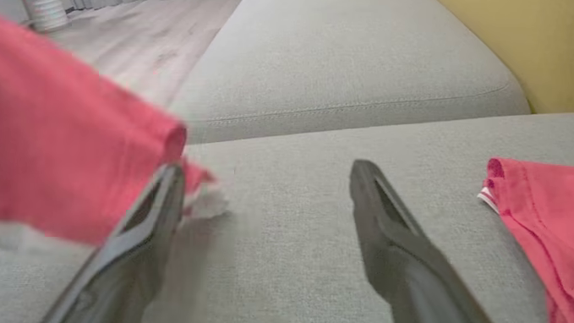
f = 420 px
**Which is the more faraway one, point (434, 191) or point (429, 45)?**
point (429, 45)

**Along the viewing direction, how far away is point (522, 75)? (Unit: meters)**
0.642 m

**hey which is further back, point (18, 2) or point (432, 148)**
point (18, 2)

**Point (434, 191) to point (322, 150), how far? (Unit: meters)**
0.122 m

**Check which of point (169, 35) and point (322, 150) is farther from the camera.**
point (169, 35)

